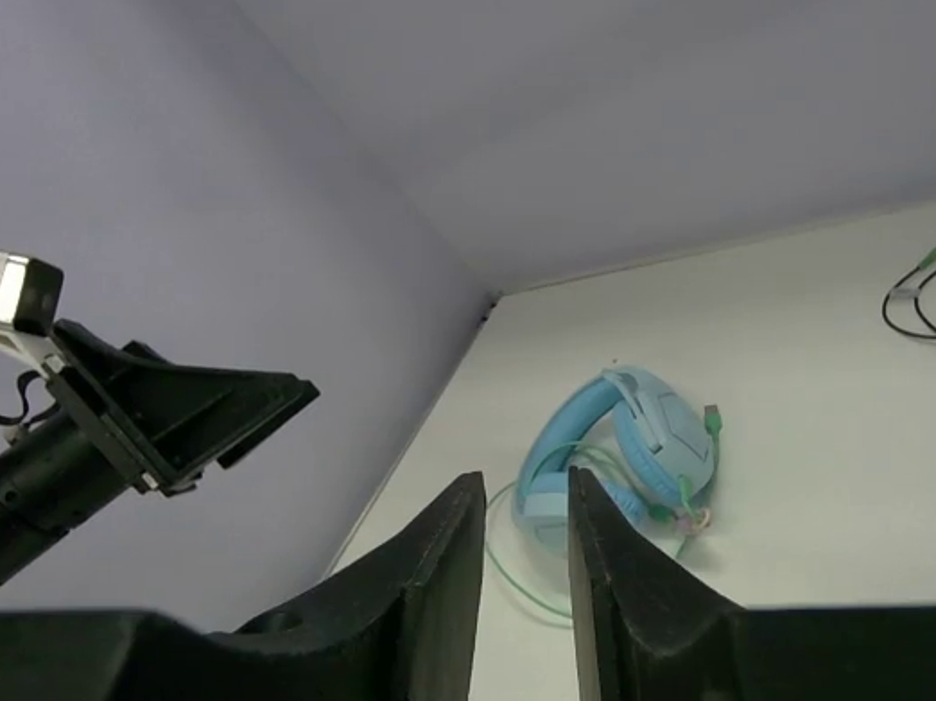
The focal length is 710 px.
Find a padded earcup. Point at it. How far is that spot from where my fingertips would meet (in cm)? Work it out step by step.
Where the fingertips would meet: pixel (525, 484), depth ≈ 14.9 cm
Padded earcup: pixel (651, 475), depth ≈ 56.0 cm
Forward = object depth − fingertip depth = 56.0 − 14.9 = 41.1 cm
Right of the fingertips ≈ 8.5 cm
Down from the fingertips ≈ 4.7 cm
Distance = √(forward² + right² + down²) = √(41.1² + 8.5² + 4.7²) = 42.2 cm
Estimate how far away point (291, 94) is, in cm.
93.3
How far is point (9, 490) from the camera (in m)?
0.37
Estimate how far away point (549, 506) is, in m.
0.57
